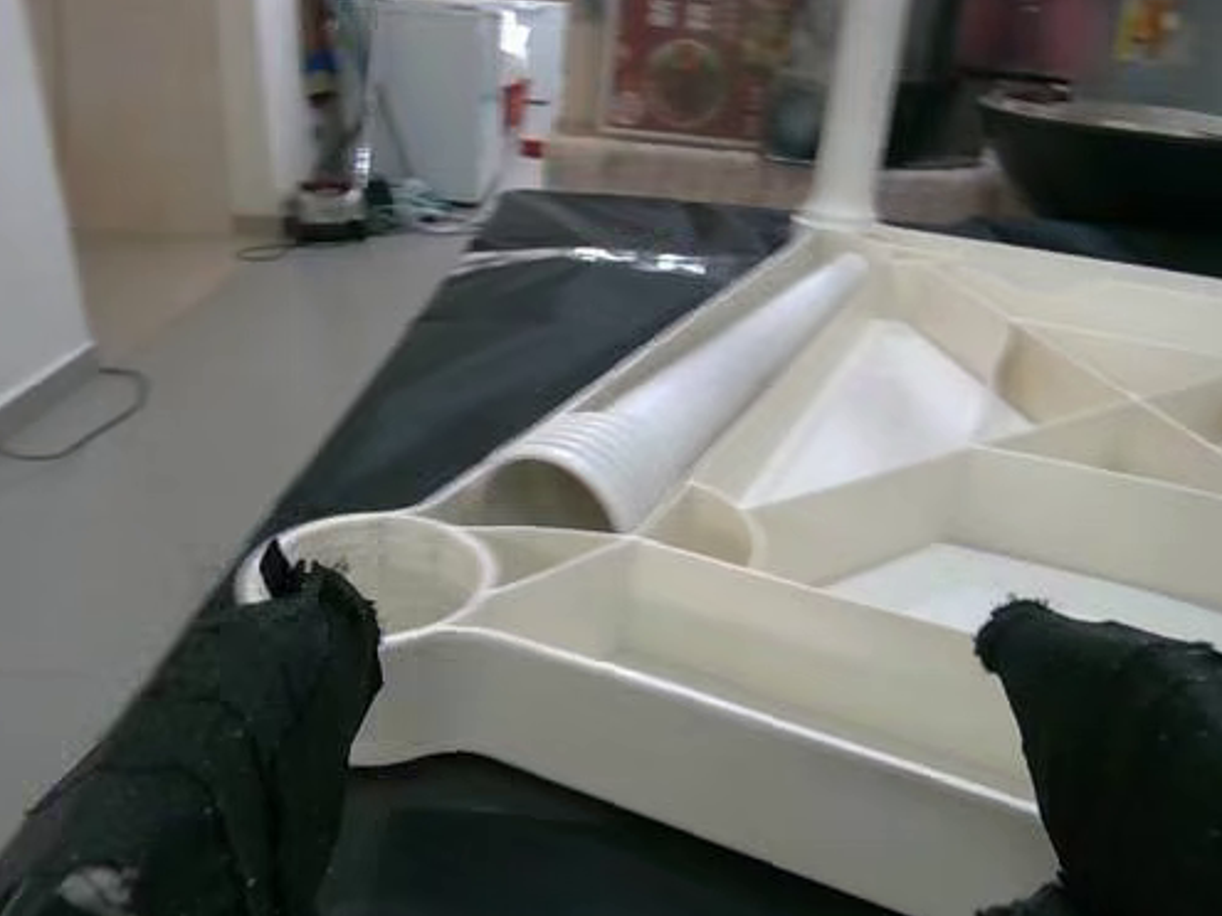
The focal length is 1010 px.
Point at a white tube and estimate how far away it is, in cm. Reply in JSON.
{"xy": [847, 181], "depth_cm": 58.2}
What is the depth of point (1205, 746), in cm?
7.2
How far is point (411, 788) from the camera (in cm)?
20.3
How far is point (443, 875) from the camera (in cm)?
18.5
